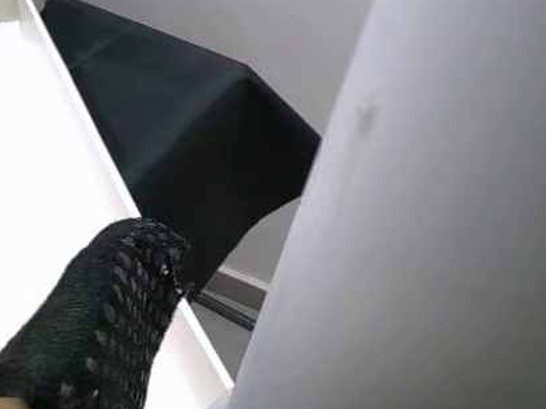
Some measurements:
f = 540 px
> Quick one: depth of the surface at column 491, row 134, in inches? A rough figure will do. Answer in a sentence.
From the lens, the surface at column 491, row 134 is about 2 inches away.
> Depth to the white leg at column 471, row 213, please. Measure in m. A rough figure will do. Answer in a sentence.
The distance from the camera to the white leg at column 471, row 213 is 0.06 metres.
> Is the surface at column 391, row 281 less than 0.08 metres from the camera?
yes
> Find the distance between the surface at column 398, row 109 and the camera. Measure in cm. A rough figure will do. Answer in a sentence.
From where the picture was taken, the surface at column 398, row 109 is about 6 centimetres away.
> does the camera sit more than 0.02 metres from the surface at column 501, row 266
yes
